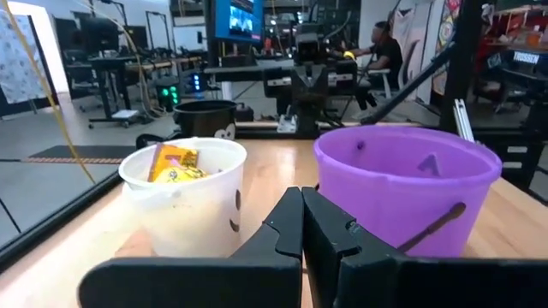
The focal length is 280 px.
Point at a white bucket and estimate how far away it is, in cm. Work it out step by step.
Location: (189, 210)
Edges: (124, 197), (239, 197)
Size in the image = 239 - 124 = 115 px
Actual size ≈ 12.3 cm
Distance = focal length · actual size / size in the image = 280 · 12.3 / 115 = 29.9 cm
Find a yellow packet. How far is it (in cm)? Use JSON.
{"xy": [160, 163], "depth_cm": 35.6}
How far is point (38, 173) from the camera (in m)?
2.620
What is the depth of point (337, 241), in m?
0.065
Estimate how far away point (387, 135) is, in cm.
37.7
